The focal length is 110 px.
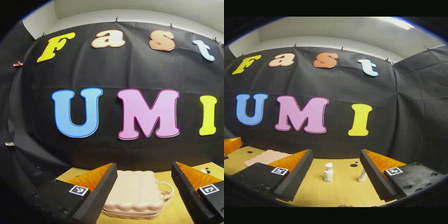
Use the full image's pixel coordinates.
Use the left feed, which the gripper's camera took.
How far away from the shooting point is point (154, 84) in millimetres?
635

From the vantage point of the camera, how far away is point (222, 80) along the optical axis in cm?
56.3

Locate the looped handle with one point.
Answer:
(166, 193)

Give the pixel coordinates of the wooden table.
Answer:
[179, 219]

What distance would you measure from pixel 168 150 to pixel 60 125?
713 millimetres

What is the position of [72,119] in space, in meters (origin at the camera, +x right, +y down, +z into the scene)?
(-0.261, 0.055, 0.701)

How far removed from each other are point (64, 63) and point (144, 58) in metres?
0.59

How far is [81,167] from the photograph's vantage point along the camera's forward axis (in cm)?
77.0

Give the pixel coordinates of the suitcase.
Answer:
[134, 194]

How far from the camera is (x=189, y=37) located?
2.186 feet

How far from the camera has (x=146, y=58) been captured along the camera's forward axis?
0.66m

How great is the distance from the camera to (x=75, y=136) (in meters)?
0.68

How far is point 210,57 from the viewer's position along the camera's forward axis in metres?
0.62

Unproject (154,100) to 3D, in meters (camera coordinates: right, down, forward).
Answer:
(0.241, -0.079, 0.629)

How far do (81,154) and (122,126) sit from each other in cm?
36.3

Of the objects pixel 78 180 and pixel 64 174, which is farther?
pixel 64 174

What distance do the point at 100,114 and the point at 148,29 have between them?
2.915ft

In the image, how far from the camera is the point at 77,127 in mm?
679

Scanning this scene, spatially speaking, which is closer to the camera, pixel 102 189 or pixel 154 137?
pixel 102 189
